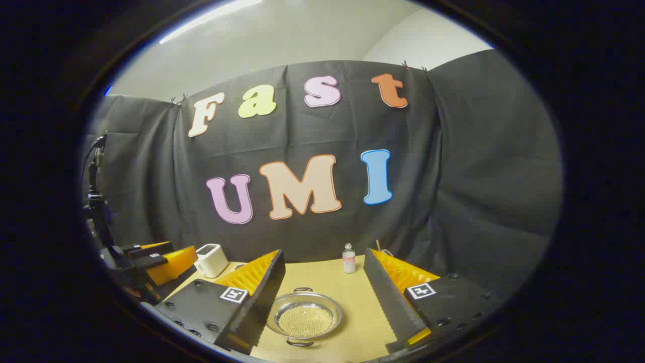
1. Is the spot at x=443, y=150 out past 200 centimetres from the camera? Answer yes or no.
No
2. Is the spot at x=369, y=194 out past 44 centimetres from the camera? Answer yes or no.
Yes
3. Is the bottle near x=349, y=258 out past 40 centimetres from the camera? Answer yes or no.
Yes
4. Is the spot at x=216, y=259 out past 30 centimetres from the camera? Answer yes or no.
Yes
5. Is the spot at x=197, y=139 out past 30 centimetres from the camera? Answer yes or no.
Yes
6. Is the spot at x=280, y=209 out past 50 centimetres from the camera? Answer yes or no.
Yes
